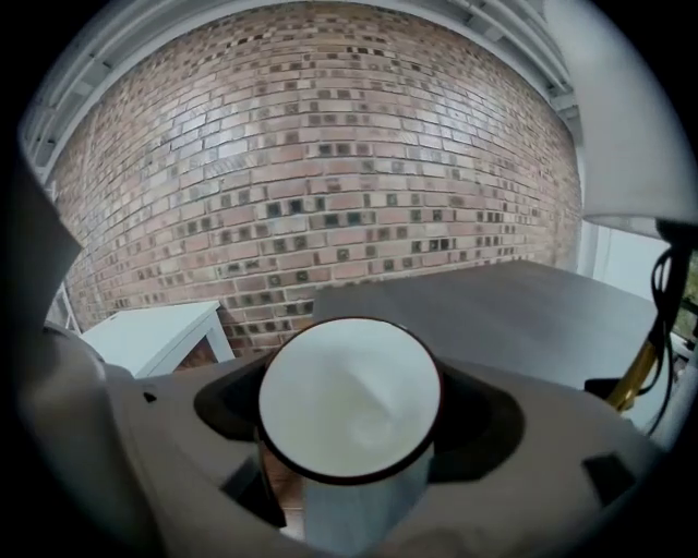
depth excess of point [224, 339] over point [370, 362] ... 46.1 cm
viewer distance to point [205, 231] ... 46.4 cm
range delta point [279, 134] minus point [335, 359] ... 35.1 cm
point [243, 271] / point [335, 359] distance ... 58.9 cm
